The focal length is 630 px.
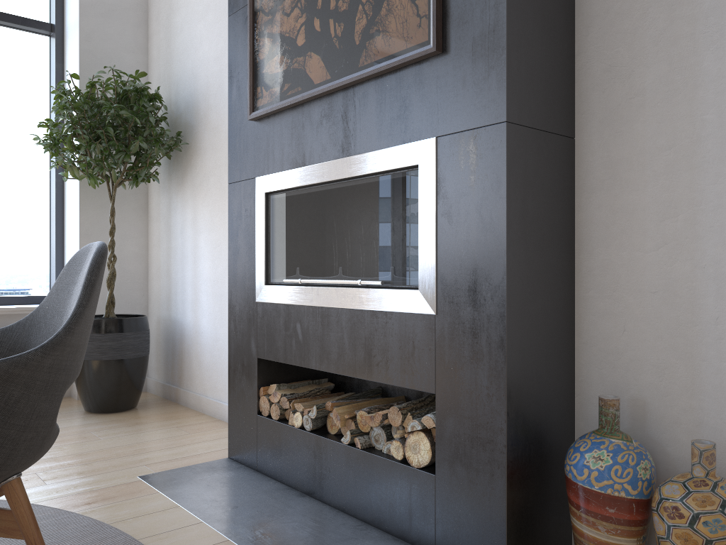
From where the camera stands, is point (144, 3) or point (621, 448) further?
point (144, 3)

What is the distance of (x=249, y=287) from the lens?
262cm

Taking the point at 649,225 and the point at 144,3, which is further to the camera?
the point at 144,3

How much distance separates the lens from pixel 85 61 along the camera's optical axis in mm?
4048

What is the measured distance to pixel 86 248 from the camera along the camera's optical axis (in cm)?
162

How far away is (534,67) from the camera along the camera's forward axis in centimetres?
169

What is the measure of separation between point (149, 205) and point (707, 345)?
3.65 m

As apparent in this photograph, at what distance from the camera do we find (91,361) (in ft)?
11.6

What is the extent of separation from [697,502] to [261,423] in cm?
164

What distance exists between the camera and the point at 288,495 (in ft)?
7.53

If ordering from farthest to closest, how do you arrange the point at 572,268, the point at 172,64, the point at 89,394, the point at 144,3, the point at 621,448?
the point at 144,3
the point at 172,64
the point at 89,394
the point at 572,268
the point at 621,448

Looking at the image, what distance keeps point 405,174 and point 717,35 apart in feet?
2.87

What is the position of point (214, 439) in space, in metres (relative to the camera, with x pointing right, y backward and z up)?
(-0.72, -3.07, -0.81)

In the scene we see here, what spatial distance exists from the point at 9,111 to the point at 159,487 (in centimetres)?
305

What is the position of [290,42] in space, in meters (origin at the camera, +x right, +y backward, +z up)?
(-0.27, -2.35, 0.86)

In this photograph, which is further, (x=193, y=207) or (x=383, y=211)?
(x=193, y=207)

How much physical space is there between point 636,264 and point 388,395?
1.10 m

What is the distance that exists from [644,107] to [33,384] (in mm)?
1604

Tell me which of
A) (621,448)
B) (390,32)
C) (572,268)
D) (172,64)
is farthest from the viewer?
(172,64)

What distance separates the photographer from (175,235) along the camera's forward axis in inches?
156

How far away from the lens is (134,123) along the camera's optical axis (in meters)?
3.62

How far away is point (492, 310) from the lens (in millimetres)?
1650

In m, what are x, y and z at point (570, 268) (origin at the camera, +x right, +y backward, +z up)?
(0.60, -1.81, 0.01)
